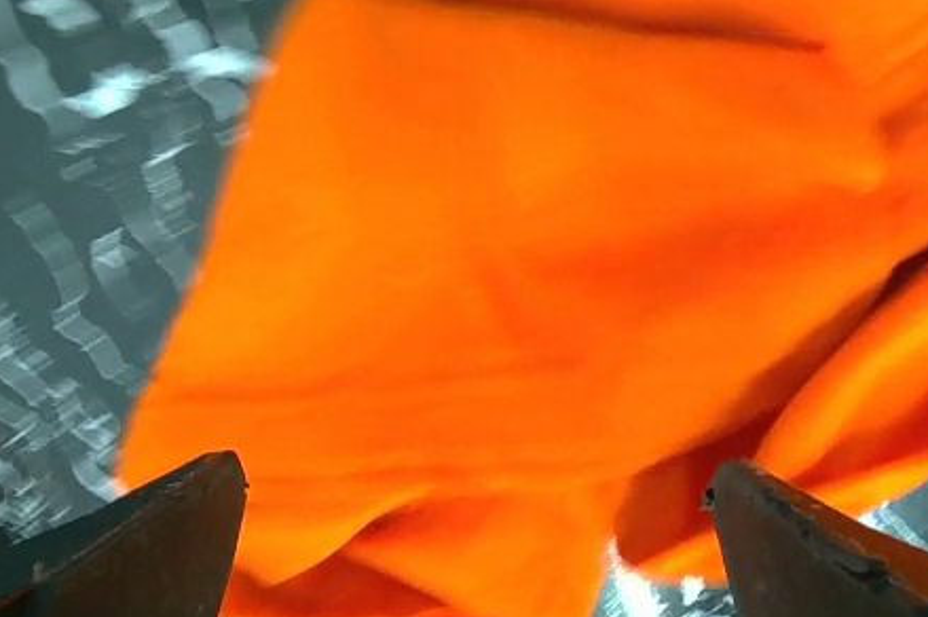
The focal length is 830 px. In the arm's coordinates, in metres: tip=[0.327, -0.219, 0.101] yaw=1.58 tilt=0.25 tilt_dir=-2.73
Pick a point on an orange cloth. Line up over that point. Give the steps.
Orange cloth: pixel (778, 182)
Where the gripper would land: (509, 282)
Gap right in the picture: about 0.056 m
Gap up in the picture: about 0.032 m
Picture right, in the arm's axes = (cos(yaw), sin(yaw)) = (cos(1.58), sin(1.58)) = (-0.009, 1.000)
Picture up, in the arm's axes = (-sin(yaw), cos(yaw)) = (-1.000, -0.009)
Move = gap right * picture right + gap up * picture up = 0.056 * (-0.009, 1.000) + 0.032 * (-1.000, -0.009) = (-0.033, 0.056) m
Goal = tip + move = (0.327, -0.219) + (-0.033, 0.056) = (0.294, -0.163) m
Distance to move = sqrt((-0.033)^2 + 0.056^2) = 0.065 m
Lined up before the move (within 0.02 m)? 0.065 >= 0.02, so no
